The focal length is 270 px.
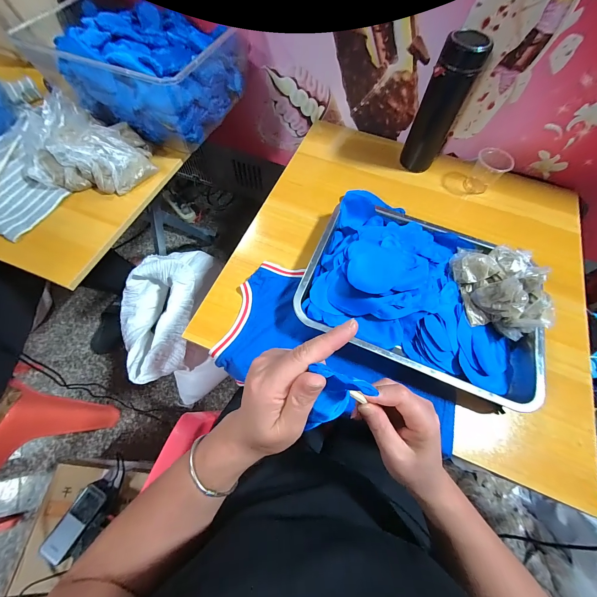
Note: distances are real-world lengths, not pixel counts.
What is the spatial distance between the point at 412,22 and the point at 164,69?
1.574ft

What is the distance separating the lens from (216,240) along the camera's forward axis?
3.853 ft

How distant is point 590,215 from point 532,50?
1.719 metres

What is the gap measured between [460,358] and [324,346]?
320 mm

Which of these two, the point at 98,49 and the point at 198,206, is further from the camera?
the point at 198,206

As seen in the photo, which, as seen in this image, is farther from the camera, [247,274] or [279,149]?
[279,149]

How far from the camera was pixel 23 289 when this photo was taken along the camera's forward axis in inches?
20.96

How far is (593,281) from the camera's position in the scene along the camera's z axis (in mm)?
1098

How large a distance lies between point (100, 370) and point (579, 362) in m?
1.223

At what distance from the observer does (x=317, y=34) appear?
581 millimetres

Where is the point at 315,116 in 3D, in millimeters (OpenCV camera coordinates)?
(46, -486, 711)

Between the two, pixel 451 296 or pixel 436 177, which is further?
pixel 436 177

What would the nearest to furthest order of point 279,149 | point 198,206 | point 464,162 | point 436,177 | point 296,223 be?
point 296,223
point 436,177
point 464,162
point 279,149
point 198,206

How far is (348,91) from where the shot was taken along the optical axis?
646mm

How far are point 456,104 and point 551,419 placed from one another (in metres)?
0.575

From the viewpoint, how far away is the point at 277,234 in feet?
1.678

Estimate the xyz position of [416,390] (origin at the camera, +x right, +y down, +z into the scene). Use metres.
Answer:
(0.174, 0.135, 0.393)

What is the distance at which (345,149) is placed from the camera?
70.8 centimetres

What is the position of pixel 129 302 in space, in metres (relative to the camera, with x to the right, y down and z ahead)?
(-0.455, 0.012, 0.715)

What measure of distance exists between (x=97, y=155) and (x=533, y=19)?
81.8 cm

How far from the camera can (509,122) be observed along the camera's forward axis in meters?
0.593

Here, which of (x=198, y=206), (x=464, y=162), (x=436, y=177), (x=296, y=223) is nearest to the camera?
(x=296, y=223)

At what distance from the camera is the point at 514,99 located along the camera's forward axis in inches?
22.06
